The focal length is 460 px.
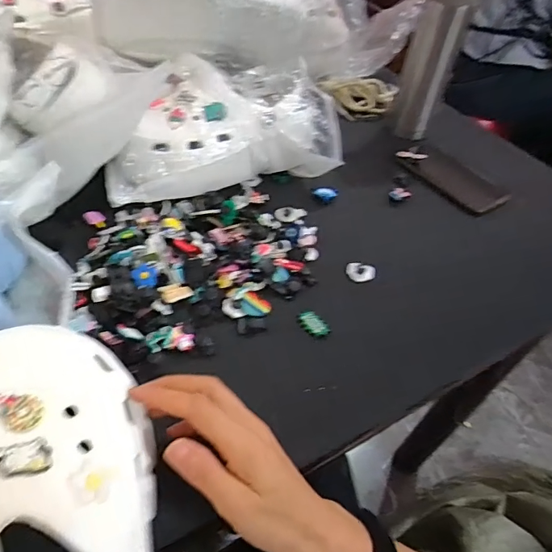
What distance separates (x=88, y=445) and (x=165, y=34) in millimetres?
510

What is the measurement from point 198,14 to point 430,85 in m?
0.32

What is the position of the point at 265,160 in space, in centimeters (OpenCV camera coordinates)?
(-1.3, -14.1, 56.8)

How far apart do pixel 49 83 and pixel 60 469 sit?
1.176 feet

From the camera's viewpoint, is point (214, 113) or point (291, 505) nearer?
point (291, 505)

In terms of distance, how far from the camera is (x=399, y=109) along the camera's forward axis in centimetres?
70.7

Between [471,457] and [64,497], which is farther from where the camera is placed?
[471,457]

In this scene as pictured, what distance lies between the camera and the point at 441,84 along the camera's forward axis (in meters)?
0.67

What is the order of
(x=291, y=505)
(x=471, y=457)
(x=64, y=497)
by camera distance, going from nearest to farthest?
(x=64, y=497) < (x=291, y=505) < (x=471, y=457)

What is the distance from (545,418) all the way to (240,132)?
1.26m

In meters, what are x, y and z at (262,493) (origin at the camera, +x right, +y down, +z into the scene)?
(-0.009, 0.136, 0.281)

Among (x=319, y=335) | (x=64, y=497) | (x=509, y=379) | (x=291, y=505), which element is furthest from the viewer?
(x=509, y=379)

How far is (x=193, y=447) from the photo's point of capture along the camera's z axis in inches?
11.03

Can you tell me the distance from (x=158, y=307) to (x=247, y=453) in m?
0.19

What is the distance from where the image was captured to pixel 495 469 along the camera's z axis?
3.378ft

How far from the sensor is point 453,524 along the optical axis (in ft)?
2.65

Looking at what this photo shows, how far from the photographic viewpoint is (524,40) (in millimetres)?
1169

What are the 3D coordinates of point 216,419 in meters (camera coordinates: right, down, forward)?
(-0.039, 0.093, 0.291)

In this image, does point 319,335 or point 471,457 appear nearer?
point 319,335

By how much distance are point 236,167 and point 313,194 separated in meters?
0.10

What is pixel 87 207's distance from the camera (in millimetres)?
514

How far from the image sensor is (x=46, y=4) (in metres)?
0.68

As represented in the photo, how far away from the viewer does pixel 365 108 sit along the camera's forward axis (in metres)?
0.76
